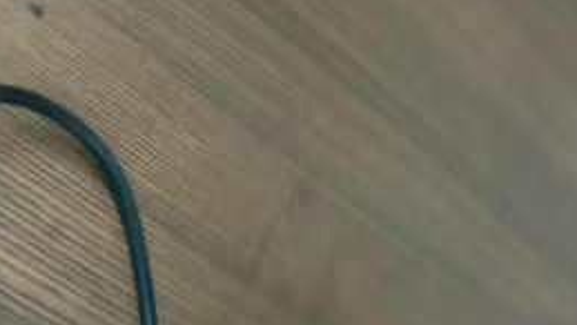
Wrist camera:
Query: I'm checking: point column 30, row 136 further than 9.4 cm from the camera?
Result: Yep
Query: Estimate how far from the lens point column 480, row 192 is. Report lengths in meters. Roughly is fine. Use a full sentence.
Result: In camera coordinates, point column 480, row 192 has a depth of 0.36 m.
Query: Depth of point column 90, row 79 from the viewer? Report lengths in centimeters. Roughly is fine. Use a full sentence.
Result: Seen from the camera, point column 90, row 79 lies at a depth of 24 cm.
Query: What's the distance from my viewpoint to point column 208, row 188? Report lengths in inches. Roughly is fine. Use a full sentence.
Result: From the lens, point column 208, row 188 is about 10 in away.
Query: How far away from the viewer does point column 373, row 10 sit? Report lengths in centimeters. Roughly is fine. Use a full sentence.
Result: From where the picture was taken, point column 373, row 10 is about 33 cm away.
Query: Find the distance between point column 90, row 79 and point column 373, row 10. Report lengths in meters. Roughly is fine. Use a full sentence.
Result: Measured point to point, point column 90, row 79 and point column 373, row 10 are 0.14 m apart.
